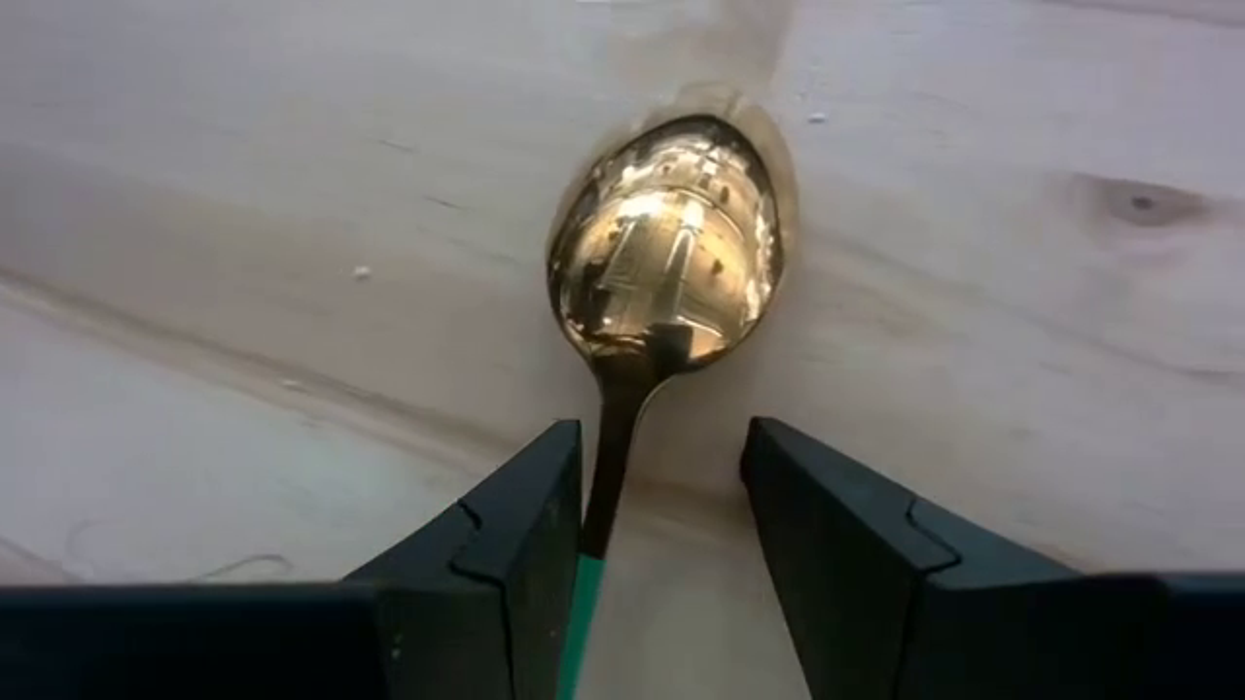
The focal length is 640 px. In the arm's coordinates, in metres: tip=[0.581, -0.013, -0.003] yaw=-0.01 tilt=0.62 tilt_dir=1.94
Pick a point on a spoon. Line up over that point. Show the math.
Spoon: pixel (675, 222)
Spot straight below the gripper: (681, 455)
Gap right in the image ≈ 0.002 m
Gap up in the image ≈ 0.038 m
Image right, in the arm's axes = (cos(yaw), sin(yaw)) = (cos(-0.01), sin(-0.01)) = (1.000, -0.010)
Image up, in the arm's axes = (-sin(yaw), cos(yaw)) = (0.010, 1.000)
Move = gap right × image right + gap up × image up = 0.002 × (1.000, -0.010) + 0.038 × (0.010, 1.000) = (0.002, 0.038) m
New position = tip + move = (0.581, -0.013) + (0.002, 0.038) = (0.583, 0.025) m
Distance to move = √(0.002² + 0.038²) = 0.038 m
Lined up already (within 0.02 m)? 0.038 ≥ 0.02, so no
